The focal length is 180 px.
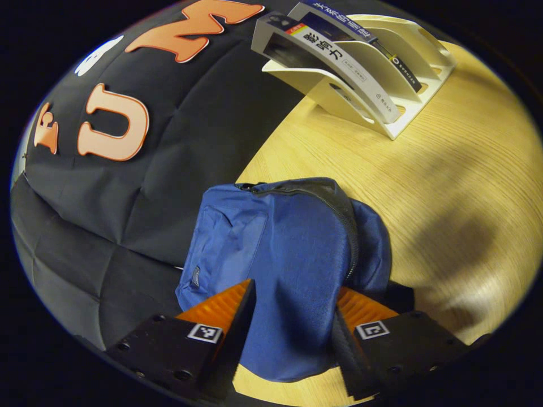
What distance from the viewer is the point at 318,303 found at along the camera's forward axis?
0.366 ft

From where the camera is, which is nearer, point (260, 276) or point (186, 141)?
point (260, 276)

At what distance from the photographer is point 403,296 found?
4.46 inches

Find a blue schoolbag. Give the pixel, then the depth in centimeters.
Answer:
(280, 243), 19.1 centimeters

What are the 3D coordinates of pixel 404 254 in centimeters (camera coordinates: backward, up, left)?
(-14.2, -5.8, -13.6)

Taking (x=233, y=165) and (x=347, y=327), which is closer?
(x=347, y=327)

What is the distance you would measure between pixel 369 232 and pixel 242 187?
25.1 cm

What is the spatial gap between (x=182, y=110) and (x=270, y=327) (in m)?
0.652

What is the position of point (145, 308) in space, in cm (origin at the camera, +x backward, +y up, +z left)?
(-45.4, -45.7, 49.8)

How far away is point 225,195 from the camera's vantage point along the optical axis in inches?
14.67

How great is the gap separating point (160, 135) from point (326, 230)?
2.088 ft

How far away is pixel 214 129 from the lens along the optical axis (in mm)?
557

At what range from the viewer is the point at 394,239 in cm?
16.0

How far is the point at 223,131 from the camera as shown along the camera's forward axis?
1.881 feet

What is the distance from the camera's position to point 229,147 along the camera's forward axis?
0.625 metres

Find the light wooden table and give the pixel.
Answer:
[444, 186]

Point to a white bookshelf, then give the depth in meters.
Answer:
[399, 121], 0.189 meters

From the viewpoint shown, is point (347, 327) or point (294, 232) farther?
point (294, 232)

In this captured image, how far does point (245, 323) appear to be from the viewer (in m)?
0.092

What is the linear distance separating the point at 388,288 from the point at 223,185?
360 mm
